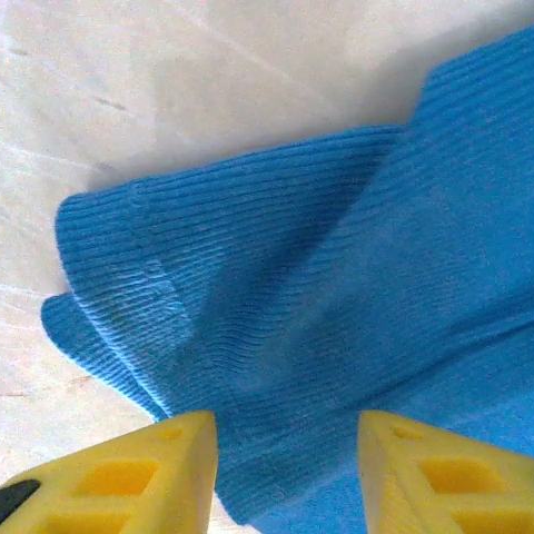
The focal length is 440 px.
For the TCP to aim directly at the blue cloth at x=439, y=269, the required in-plane correction is 34 mm right and 29 mm up.
Along the gripper's pointing direction, the blue cloth lies ahead of the fingertips by 20 mm.
